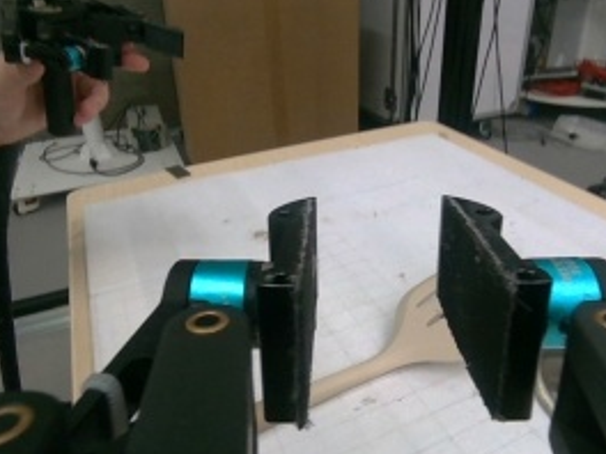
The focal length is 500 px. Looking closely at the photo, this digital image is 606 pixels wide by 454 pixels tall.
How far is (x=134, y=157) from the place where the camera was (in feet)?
7.456

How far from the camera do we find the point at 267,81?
2.007m

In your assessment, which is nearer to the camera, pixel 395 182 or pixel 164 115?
pixel 395 182

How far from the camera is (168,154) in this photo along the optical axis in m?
2.270

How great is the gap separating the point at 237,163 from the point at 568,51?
2883 mm

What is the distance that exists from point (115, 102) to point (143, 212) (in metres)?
2.142

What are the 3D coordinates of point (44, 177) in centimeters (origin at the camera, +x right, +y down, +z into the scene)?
(-109.6, -21.1, 217.2)

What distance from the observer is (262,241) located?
1.682ft

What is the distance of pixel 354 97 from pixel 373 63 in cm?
33.5

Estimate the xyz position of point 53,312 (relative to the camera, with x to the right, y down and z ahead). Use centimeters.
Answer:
(-75.7, 26.2, 155.8)

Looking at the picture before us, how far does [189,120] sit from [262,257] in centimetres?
166.2

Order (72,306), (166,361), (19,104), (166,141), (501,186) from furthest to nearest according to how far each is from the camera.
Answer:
(166,141)
(501,186)
(72,306)
(19,104)
(166,361)

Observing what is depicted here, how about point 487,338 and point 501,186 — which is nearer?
point 487,338

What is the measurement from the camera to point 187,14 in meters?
1.834

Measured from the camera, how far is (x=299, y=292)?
7.7 centimetres

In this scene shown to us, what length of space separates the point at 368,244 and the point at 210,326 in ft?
1.429

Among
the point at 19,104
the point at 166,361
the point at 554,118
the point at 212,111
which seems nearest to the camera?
the point at 166,361

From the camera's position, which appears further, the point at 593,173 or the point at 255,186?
the point at 593,173

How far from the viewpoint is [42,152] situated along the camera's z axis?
242.0 cm

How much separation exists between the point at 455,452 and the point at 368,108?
2338 millimetres

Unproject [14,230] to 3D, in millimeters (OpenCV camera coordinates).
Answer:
(-1097, 12, 1953)

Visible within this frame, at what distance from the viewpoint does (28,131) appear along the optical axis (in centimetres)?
45.0

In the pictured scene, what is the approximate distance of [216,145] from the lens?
2098 mm
